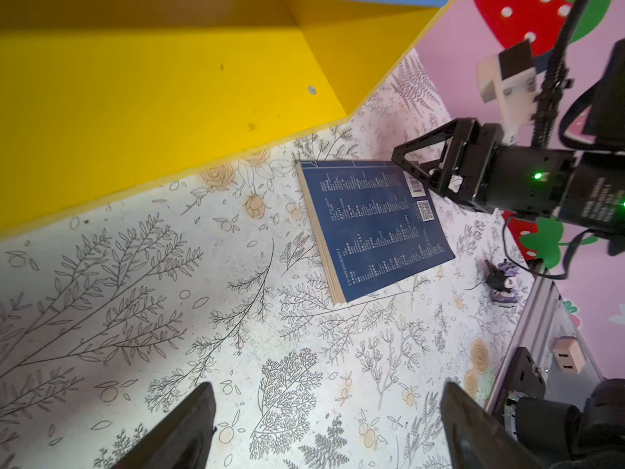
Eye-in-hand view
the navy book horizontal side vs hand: right
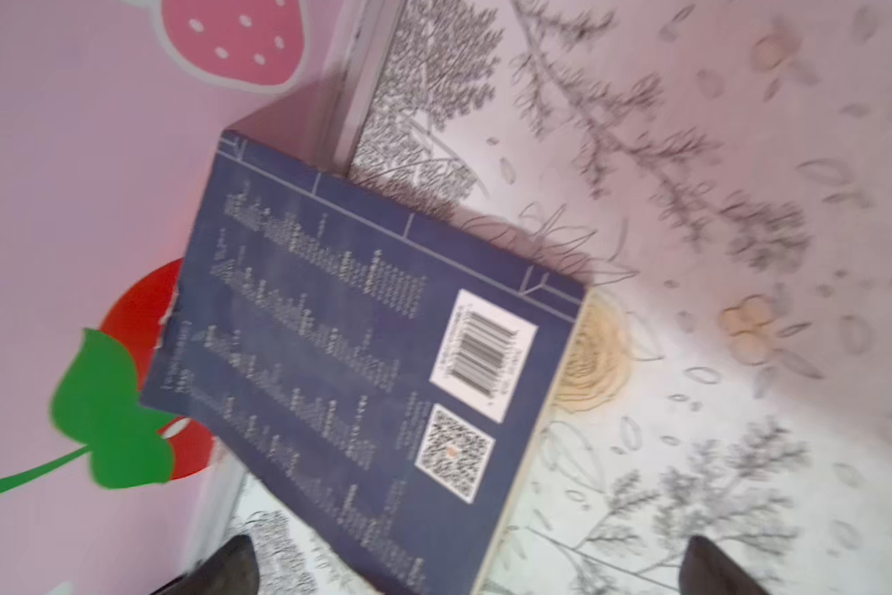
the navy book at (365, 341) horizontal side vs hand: left
